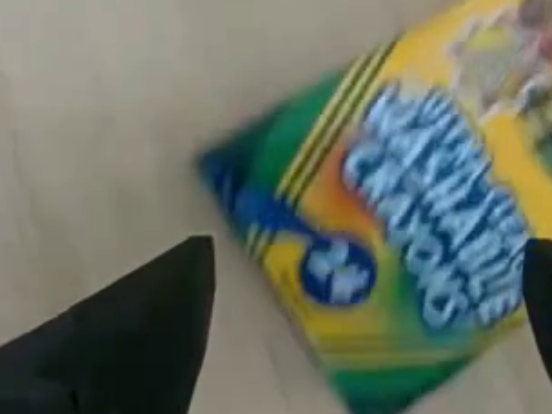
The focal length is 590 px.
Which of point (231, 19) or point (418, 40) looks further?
point (231, 19)

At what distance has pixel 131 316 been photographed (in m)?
0.08

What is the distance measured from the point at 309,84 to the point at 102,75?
0.169ft

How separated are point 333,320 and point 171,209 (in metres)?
0.05

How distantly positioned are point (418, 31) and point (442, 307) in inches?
2.43

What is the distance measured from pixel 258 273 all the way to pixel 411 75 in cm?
6.4

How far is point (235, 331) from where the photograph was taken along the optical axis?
0.15m

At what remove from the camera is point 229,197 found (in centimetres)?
12.8

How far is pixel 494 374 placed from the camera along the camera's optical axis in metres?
0.16

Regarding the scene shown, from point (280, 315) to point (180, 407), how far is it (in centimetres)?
6.5

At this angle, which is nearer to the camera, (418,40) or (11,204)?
(418,40)

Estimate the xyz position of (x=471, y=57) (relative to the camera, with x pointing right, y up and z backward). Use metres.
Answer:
(0.044, 0.034, -0.127)

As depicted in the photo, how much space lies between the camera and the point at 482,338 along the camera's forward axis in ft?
0.43

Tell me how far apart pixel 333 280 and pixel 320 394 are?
1.72 inches

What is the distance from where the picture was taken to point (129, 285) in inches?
3.37

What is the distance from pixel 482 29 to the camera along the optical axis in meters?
0.13

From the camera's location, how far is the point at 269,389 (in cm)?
15.7

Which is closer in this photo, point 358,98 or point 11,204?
point 358,98

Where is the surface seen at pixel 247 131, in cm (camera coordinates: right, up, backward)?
(-0.6, 1.6, -12.7)

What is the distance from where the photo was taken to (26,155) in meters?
0.15

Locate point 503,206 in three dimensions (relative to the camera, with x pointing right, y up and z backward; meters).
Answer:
(0.052, 0.000, -0.130)
